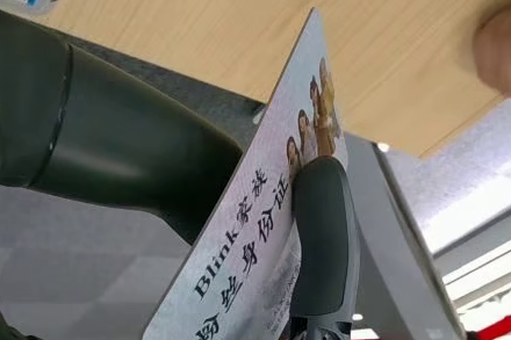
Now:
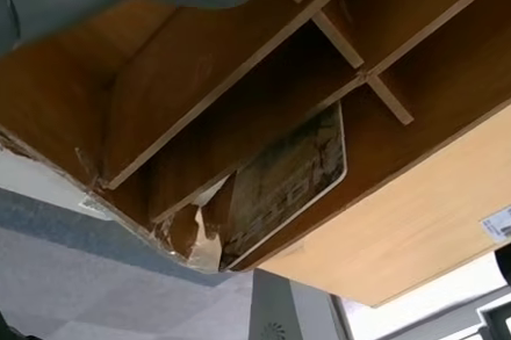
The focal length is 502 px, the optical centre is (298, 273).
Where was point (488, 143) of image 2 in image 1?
out of view
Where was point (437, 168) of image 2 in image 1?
out of view
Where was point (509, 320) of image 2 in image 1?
out of view
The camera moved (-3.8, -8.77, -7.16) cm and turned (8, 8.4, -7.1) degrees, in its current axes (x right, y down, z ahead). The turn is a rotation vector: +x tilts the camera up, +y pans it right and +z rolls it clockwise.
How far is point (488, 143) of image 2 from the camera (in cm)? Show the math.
In image 1: out of view, so can't triangulate
Depth ≈ 42.9 cm
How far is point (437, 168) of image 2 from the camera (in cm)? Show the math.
In image 1: out of view, so can't triangulate
Depth ≈ 44.2 cm
